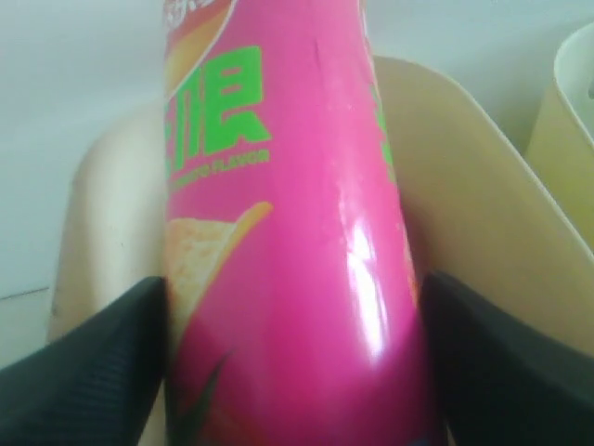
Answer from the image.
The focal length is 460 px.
Find the real distance, not the image one, between the pink chip tube at pixel <289, 233> and the point at <362, 193>. (Unit: millimetres) Number only.
Answer: 19
From the viewpoint of this shot, is the point at <186, 221> under 40 millimeters away?
Answer: no
Give me the depth of the pink chip tube at pixel <289, 233>. (Unit: millimetres) Number only.
Answer: 90
Which would the camera see as farther away: the point at <531, 224> or the point at <362, 193>?
Answer: point at <531, 224>
I need to know which of the point at <382, 234> and the point at <37, 73> is farther from the camera.
Answer: point at <37, 73>
How far do you reckon the point at <342, 37> is from the point at <152, 148>? (Unit: millimetres) Number only.
Answer: 156
